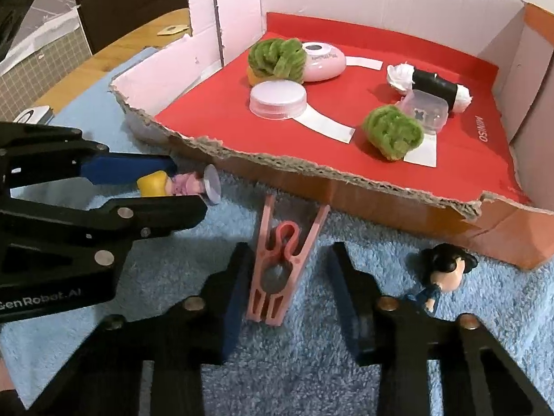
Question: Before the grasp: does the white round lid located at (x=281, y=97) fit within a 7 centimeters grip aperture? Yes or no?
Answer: Yes.

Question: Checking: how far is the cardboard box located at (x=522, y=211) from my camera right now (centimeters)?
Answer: I'd estimate 6.7 centimeters.

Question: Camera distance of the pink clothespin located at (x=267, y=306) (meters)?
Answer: The camera is 0.107 meters from the pink clothespin located at (x=267, y=306).

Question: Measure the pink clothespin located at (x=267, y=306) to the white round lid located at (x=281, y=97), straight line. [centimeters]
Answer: Approximately 12.5 centimeters.

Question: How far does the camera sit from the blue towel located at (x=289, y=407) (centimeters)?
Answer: About 8.0 centimeters from the camera.

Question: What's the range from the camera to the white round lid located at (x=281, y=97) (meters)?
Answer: 0.173 meters or so.

